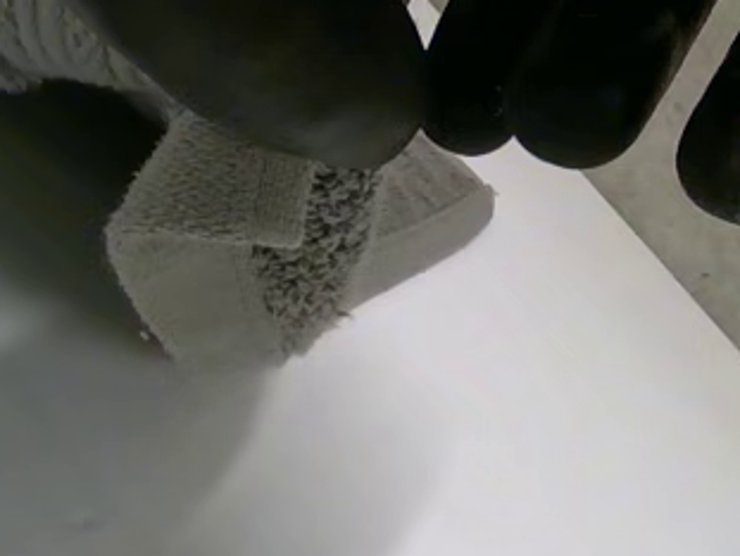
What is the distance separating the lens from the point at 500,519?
0.304m

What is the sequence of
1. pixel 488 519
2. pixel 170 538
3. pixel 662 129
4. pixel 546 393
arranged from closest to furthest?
pixel 170 538 < pixel 488 519 < pixel 546 393 < pixel 662 129

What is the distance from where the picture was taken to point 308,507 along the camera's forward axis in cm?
24.7

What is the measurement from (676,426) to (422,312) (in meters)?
0.187

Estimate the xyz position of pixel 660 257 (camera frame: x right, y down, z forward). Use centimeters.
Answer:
(21.7, -1.5, 68.4)

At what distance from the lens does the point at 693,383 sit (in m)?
0.540

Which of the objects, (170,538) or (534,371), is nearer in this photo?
(170,538)

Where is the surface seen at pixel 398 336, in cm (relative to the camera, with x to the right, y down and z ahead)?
(1.1, 2.0, 33.7)

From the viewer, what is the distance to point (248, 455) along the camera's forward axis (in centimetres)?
24.6

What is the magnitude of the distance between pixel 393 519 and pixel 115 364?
8.9 centimetres

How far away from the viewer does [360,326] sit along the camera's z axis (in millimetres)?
323

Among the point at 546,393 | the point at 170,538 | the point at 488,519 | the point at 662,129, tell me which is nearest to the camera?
the point at 170,538

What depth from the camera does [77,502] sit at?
201 mm

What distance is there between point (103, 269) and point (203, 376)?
39 mm

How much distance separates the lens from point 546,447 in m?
0.358

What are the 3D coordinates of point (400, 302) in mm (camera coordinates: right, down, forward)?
(12, 9, 355)

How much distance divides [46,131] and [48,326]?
74 millimetres

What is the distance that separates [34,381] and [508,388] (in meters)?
0.200

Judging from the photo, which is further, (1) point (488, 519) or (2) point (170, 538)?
(1) point (488, 519)

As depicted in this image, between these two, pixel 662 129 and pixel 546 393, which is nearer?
pixel 546 393

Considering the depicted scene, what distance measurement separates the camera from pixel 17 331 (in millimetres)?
222

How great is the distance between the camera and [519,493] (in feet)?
1.062

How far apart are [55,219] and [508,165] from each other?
365mm
